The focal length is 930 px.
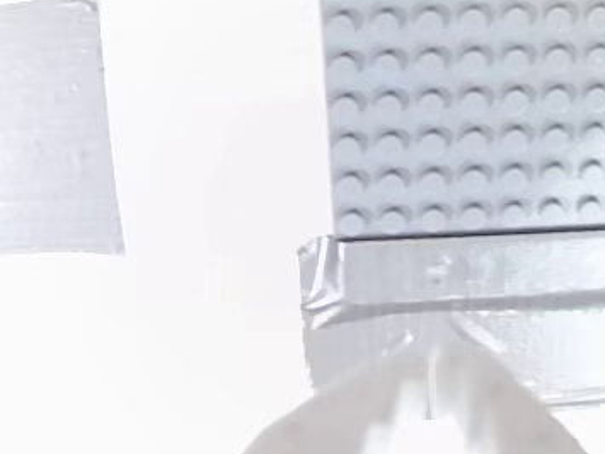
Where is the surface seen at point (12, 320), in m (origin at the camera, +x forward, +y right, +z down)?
(0.214, -0.070, 0.023)

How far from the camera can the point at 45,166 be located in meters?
0.195

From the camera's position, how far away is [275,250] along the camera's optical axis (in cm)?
20.0

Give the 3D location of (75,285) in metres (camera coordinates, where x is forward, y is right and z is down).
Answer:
(0.208, -0.052, 0.014)

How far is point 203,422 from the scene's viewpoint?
0.223 meters

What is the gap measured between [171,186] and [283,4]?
4.6 cm

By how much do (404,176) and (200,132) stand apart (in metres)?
0.043

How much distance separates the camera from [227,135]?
0.619ft

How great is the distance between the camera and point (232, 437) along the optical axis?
0.736ft

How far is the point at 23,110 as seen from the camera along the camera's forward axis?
0.622ft

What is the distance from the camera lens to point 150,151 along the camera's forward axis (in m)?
0.192

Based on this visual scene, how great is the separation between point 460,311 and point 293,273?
0.038m

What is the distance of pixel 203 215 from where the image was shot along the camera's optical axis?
19.8 centimetres

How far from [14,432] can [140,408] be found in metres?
0.039

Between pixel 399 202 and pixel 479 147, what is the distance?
0.020 m

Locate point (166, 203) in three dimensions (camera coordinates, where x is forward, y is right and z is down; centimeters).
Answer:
(19.7, -2.9, -0.5)

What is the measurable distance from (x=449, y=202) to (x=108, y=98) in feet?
0.242

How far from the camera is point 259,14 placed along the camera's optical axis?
177 millimetres
